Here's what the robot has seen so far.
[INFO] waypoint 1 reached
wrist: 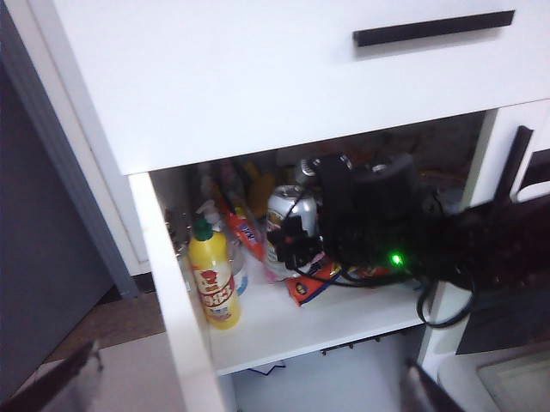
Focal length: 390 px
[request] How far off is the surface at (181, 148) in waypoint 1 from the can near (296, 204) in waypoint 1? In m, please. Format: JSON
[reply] {"result_m": 0.151}
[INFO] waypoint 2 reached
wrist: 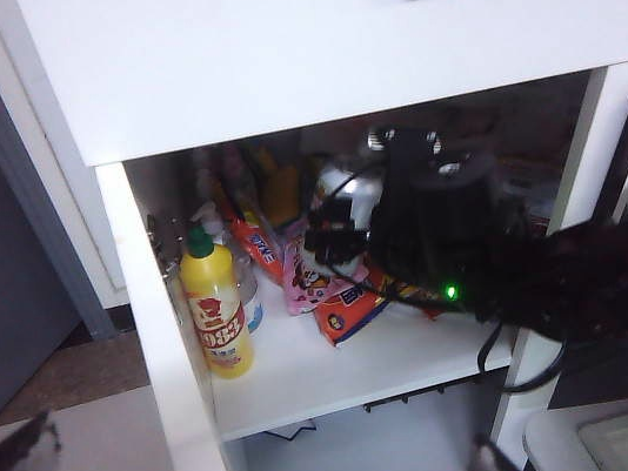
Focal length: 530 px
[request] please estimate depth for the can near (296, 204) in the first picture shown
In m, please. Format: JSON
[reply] {"result_m": 0.454}
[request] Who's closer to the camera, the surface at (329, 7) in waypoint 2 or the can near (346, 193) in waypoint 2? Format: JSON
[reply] {"result": "surface at (329, 7) in waypoint 2"}
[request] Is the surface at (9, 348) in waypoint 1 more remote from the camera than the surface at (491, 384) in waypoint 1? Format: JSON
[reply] {"result": true}
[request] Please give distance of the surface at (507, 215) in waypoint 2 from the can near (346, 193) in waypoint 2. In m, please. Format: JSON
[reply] {"result_m": 0.154}
